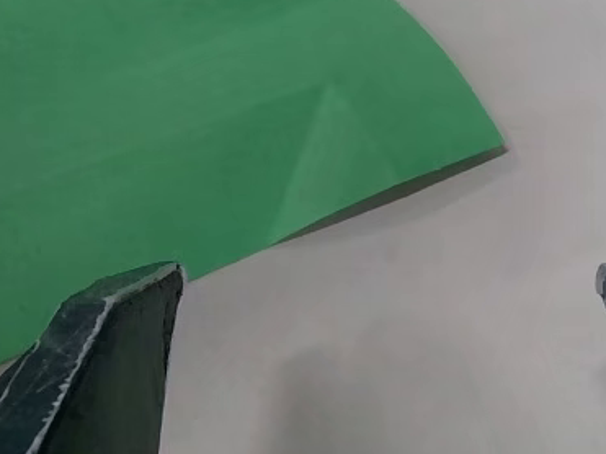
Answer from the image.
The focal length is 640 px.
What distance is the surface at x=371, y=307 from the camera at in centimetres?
14.2cm
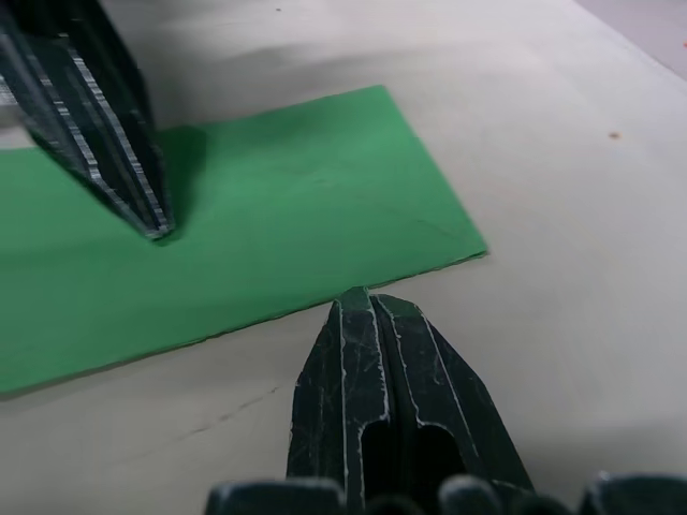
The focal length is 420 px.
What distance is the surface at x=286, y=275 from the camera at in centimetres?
10.8cm
